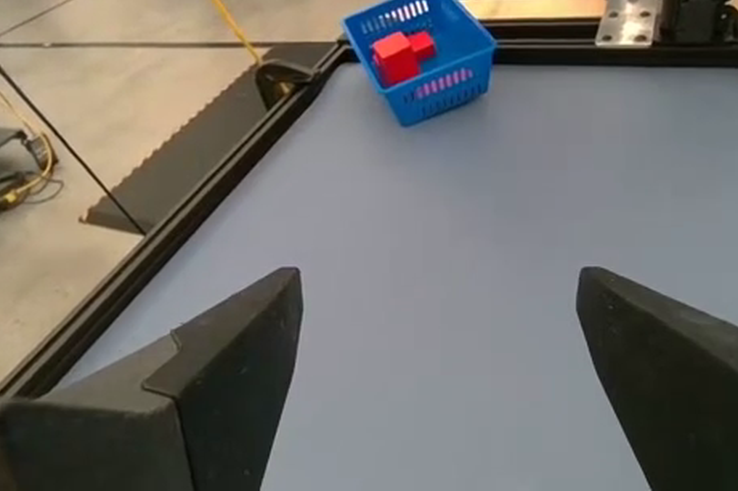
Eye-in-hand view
distance left right from fingers to the basket at (454, 79)? Roughly is fine. Reply in plain English.
It comes to 4 cm to the right.

Depth of the basket at (454, 79) from the viewer? Roughly is fine. Reply in plain English.
The depth is 47 cm.

